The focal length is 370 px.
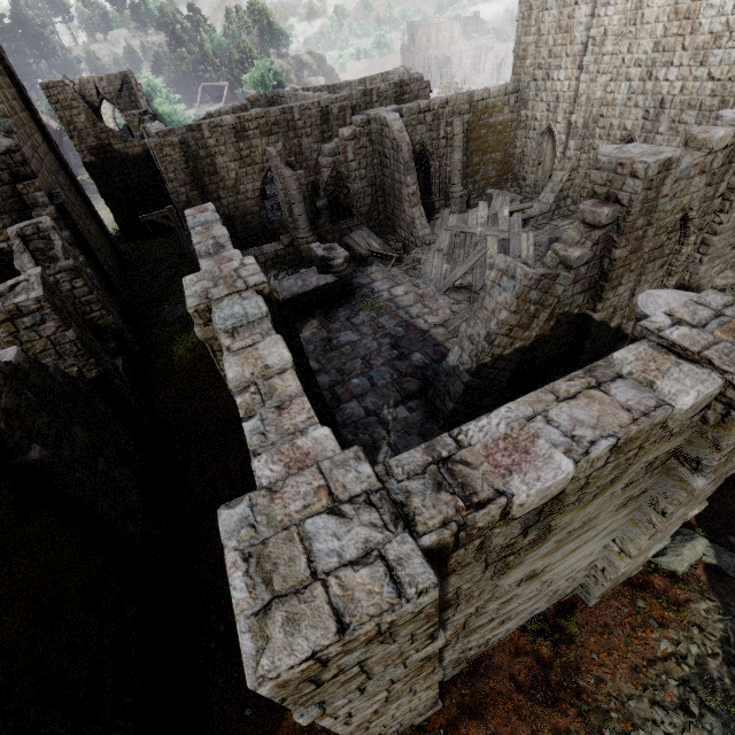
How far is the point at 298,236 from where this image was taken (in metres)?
20.0

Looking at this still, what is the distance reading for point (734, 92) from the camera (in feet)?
45.4

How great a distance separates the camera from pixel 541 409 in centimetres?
345

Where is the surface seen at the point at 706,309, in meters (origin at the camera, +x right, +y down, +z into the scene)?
(3.85, -0.66, 4.17)

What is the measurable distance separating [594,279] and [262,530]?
11120 millimetres

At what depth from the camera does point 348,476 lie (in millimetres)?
3090

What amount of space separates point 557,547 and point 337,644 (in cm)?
320

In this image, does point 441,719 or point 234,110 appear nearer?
point 441,719

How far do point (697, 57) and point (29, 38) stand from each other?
123m

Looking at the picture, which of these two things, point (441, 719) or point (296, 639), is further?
point (441, 719)

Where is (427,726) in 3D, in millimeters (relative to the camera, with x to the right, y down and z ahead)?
(1024, 6096, 6242)

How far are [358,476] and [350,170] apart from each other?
66.3 ft

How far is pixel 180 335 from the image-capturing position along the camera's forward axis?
17.3 m

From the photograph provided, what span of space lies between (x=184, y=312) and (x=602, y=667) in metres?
20.2

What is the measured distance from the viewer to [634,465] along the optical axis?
12.1 ft

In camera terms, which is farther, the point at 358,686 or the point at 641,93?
the point at 641,93

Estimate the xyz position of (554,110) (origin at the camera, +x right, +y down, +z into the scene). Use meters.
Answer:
(10.38, -14.27, 20.44)

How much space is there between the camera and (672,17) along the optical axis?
47.9 ft

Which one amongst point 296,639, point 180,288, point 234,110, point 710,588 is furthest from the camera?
point 234,110

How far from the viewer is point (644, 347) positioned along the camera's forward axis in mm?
3826

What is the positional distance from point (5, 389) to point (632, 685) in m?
11.1

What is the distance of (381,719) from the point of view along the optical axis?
4520 mm

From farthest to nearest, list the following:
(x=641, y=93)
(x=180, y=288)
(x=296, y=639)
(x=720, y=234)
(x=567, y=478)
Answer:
1. (x=180, y=288)
2. (x=641, y=93)
3. (x=720, y=234)
4. (x=567, y=478)
5. (x=296, y=639)
